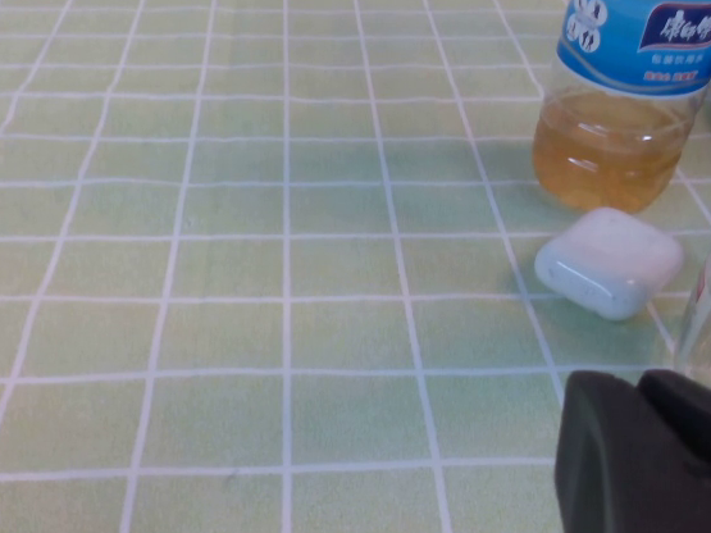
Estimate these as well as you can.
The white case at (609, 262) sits 30.4 centimeters from the camera.
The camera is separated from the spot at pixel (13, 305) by 29.8 centimeters.
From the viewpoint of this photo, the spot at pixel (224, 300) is 30.6 centimeters away.
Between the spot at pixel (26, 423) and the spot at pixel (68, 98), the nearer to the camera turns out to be the spot at pixel (26, 423).
